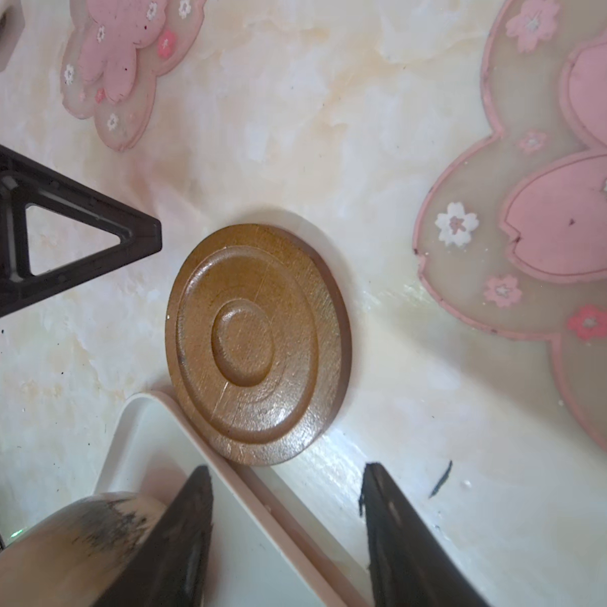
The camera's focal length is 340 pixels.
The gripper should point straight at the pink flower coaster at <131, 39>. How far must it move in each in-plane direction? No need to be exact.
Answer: Correction is 10 cm to the left and 13 cm up.
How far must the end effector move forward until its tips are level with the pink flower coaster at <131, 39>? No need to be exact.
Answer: Around 21 cm forward.
